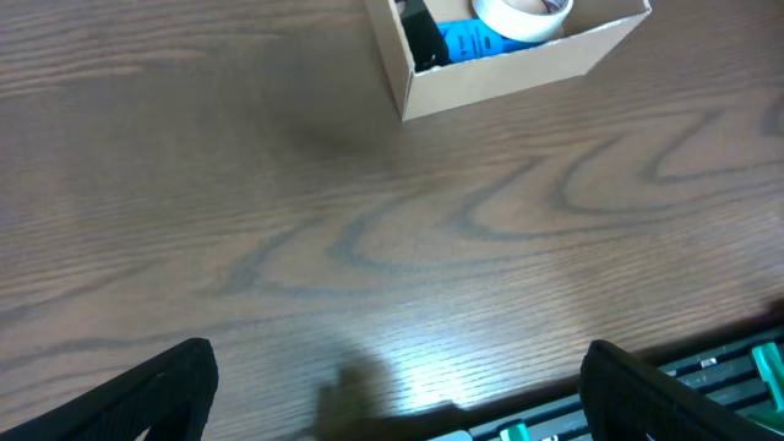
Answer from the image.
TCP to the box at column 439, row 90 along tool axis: 25.7 centimetres.
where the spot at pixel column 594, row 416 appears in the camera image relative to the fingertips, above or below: Below.
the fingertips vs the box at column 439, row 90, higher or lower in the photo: Lower.
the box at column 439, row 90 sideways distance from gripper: 3.5 centimetres to the right.
